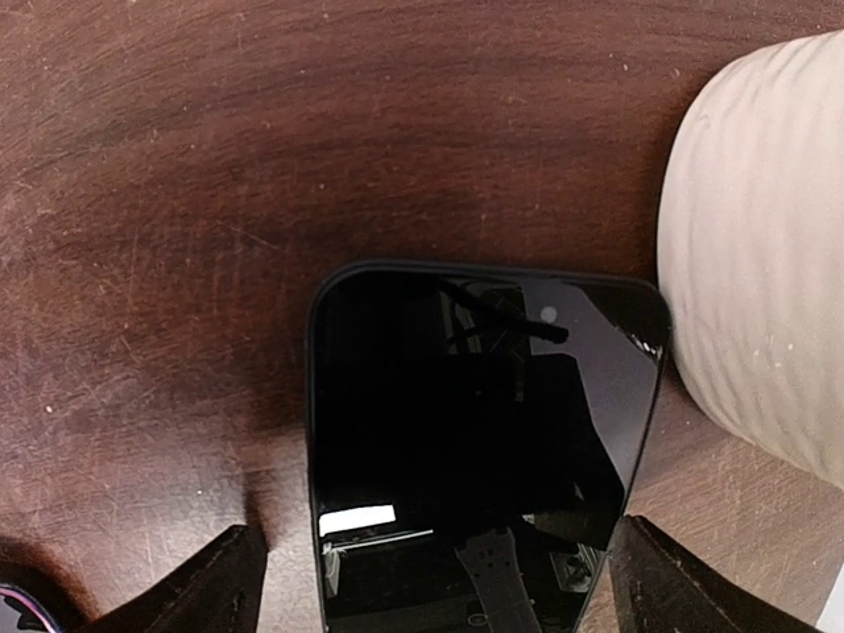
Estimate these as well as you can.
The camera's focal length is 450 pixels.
[request] How far does the phone seen at (482, 396) lie from the point of view of this shot?
a) 8.4 centimeters
b) 3.9 centimeters
[reply] a) 8.4 centimeters
[request] I'm the arm. In my wrist camera, how far is the phone seen at (482, 396) above or below where I'm pointing?
a) up 3.9 centimeters
b) down 3.9 centimeters
[reply] a) up 3.9 centimeters
[request] Give the lateral move that would center the gripper on the phone seen at (482, 396).
[reply] Right 0.8 centimeters.
